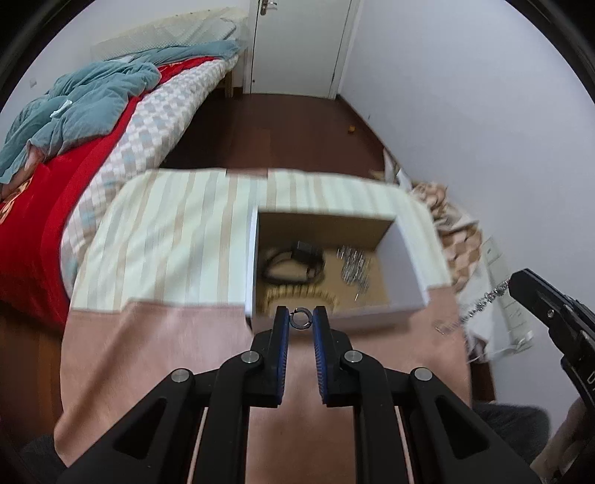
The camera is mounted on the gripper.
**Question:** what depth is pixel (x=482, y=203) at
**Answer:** Looking through the camera, pixel (x=482, y=203) is about 66.3 cm away.

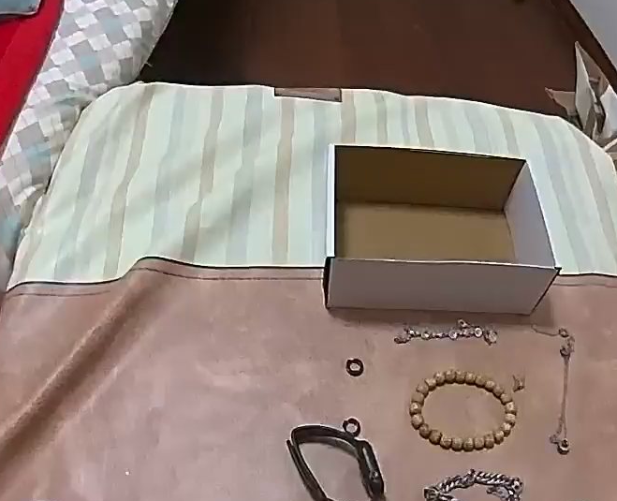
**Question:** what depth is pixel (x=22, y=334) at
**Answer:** Looking through the camera, pixel (x=22, y=334) is about 44.2 cm away.

